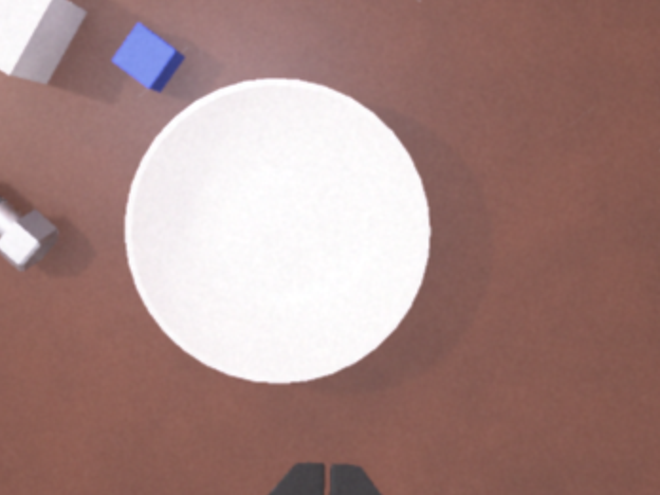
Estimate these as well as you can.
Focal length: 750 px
Prompt: Does the block at <148, 57> fall at a range of less than 200 mm from the camera?
Response: nope

Prompt: Does the bowl at <277, 230> lie beyond 800 mm of the camera?
Response: nope

Prompt: How much distance separates the camera from the cube at <6, 18>? (in mm)
Response: ~412 mm

